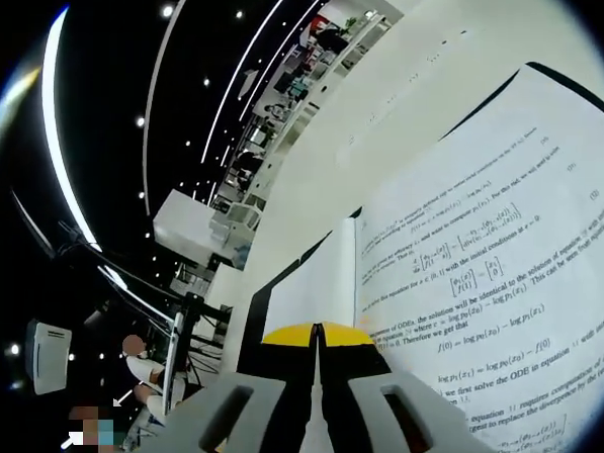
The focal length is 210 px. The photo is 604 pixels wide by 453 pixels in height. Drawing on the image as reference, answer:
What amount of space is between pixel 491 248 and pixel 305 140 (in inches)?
27.06

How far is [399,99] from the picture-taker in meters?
0.201

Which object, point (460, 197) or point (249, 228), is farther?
point (249, 228)

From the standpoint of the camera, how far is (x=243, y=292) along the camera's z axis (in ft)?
1.603

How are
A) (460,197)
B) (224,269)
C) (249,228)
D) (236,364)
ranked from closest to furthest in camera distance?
(460,197), (236,364), (224,269), (249,228)

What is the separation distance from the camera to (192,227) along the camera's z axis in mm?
4011

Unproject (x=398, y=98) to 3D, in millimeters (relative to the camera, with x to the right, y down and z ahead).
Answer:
(113, -155, 204)

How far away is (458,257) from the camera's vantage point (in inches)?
2.78

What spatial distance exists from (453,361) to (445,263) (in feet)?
0.138

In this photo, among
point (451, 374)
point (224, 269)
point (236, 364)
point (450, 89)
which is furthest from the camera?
point (224, 269)

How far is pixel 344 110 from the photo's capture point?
1.300 feet

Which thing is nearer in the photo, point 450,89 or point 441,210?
point 441,210

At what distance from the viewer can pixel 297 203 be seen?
0.378 metres

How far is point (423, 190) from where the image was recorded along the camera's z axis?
4.17 inches

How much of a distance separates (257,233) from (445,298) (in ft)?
2.069

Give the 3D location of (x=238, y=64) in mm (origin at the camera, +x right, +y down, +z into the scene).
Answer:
(-1507, -3717, 3693)

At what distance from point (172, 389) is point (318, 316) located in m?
0.454

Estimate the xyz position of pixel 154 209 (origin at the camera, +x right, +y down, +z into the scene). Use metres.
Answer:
(-3.257, -0.383, 3.882)

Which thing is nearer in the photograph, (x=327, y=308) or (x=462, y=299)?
(x=462, y=299)

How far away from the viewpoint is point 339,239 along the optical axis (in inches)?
6.57

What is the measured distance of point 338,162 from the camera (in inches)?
11.40

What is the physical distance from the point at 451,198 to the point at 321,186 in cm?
23.1

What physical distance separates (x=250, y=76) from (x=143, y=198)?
4354mm
